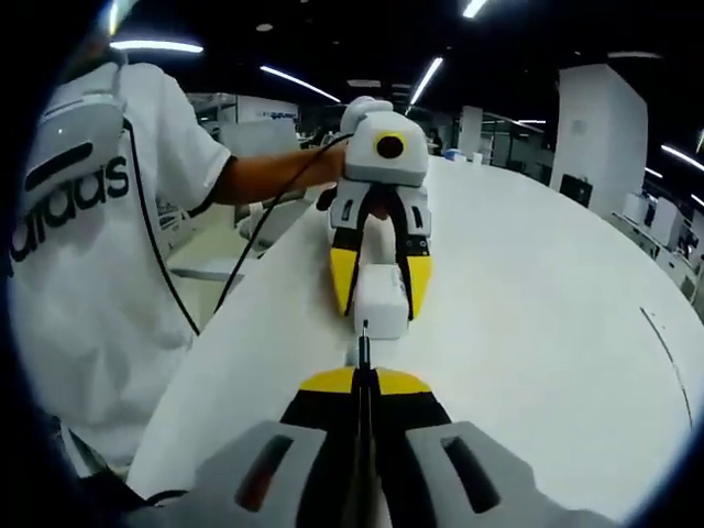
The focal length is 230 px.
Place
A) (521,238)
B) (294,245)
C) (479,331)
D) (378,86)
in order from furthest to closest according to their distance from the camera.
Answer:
(378,86) → (521,238) → (294,245) → (479,331)

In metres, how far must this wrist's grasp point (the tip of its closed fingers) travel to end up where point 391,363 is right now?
0.024

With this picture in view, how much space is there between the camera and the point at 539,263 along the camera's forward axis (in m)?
0.266

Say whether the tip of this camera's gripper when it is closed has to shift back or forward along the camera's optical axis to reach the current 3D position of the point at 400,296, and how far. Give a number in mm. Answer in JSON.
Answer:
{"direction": "forward", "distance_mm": 30}

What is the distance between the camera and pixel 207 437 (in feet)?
0.287

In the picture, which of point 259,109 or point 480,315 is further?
point 259,109

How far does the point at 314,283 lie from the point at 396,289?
9.3 centimetres

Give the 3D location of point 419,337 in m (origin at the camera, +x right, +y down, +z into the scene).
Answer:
(0.042, 0.052, 0.168)

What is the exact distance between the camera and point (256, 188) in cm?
30.6

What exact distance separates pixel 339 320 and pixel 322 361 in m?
0.041

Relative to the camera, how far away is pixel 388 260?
25.8 centimetres

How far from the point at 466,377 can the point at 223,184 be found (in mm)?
380

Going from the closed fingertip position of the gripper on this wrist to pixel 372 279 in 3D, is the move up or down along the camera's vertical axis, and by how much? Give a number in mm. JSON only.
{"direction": "up", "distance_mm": 47}

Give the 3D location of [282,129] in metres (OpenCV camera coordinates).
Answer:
(-0.452, -0.775, 1.057)

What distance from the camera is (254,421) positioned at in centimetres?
10.5

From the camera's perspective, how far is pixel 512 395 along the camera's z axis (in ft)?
0.385

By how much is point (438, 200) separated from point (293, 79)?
5.667m

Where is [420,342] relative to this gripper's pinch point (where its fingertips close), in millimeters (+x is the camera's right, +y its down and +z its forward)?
(31, -1, 36)

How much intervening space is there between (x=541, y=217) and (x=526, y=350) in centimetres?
50.6

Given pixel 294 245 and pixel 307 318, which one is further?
pixel 294 245

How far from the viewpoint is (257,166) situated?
0.969ft

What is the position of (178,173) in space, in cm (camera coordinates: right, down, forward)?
(-25.1, -13.0, 21.9)

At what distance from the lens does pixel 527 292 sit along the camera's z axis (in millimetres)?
212

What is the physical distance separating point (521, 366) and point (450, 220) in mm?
293

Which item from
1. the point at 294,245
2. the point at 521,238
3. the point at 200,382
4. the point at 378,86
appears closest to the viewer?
the point at 200,382

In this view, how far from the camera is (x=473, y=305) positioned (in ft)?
0.650
